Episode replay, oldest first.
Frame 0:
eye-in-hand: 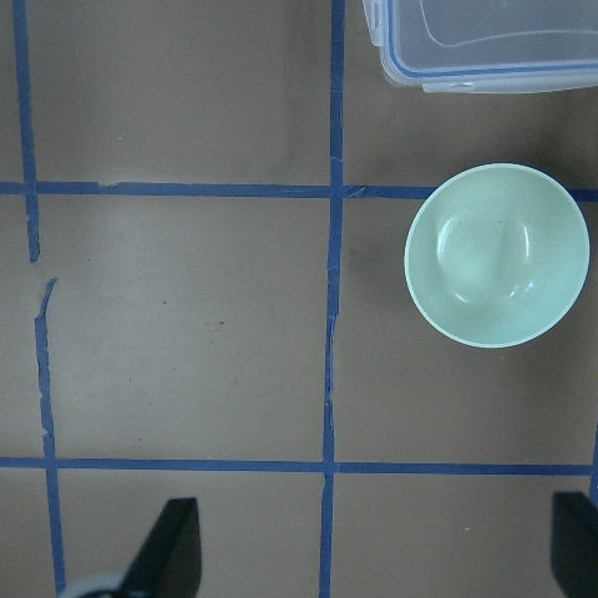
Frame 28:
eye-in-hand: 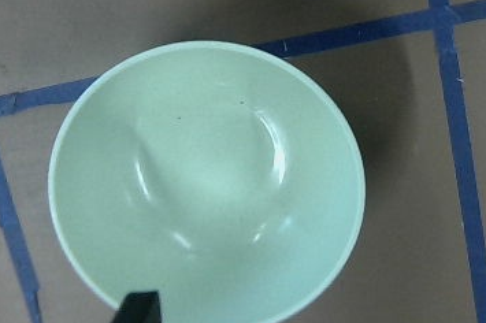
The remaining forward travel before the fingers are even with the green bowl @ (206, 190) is 167 millimetres.
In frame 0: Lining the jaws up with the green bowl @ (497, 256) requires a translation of 125 millimetres right and 58 millimetres up.
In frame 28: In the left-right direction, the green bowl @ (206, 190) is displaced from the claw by 63 millimetres left.
